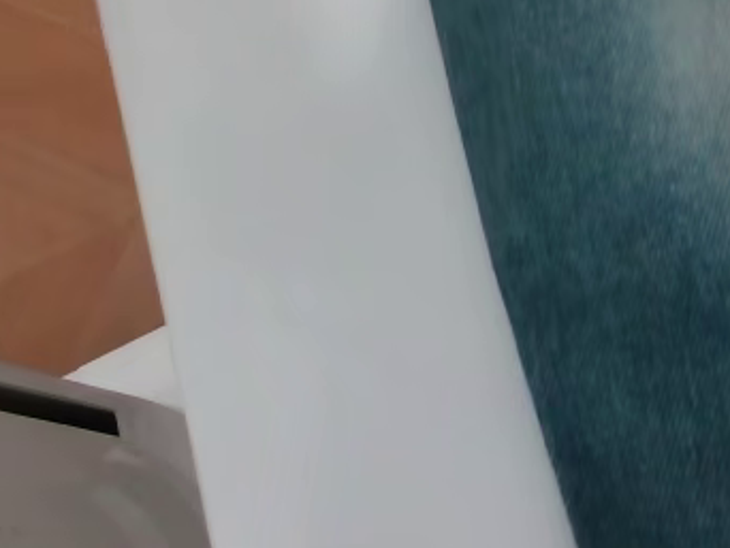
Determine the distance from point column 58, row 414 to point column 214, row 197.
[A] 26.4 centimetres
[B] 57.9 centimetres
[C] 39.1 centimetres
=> [C] 39.1 centimetres
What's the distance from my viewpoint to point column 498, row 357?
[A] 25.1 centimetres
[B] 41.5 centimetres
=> [A] 25.1 centimetres
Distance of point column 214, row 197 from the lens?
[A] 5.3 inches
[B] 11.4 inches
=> [B] 11.4 inches
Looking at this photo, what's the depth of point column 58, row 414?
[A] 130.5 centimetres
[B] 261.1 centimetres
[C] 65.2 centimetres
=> [C] 65.2 centimetres
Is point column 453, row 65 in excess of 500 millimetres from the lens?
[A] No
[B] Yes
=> [A] No
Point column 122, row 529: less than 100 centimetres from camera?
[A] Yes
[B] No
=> [A] Yes
